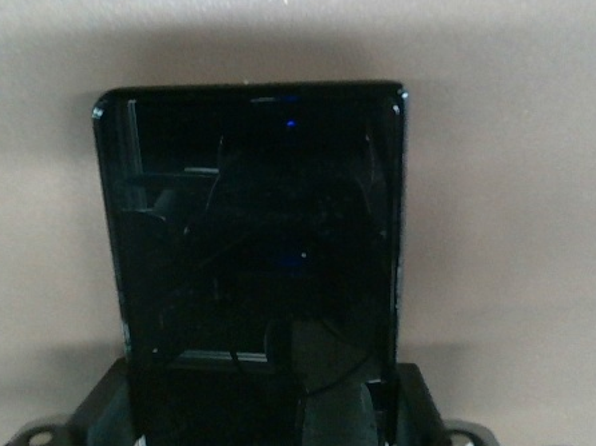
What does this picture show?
A black, glossy, phone-like device lies on a plain greyish-brown surface, with dark gripper parts at the bottom edge of the view.
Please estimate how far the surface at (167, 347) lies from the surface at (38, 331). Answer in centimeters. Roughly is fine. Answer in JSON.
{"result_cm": 4}
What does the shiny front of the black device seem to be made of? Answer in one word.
Glass
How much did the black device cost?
Can't tell from the photo.
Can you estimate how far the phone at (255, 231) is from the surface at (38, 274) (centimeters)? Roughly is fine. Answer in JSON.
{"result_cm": 6}
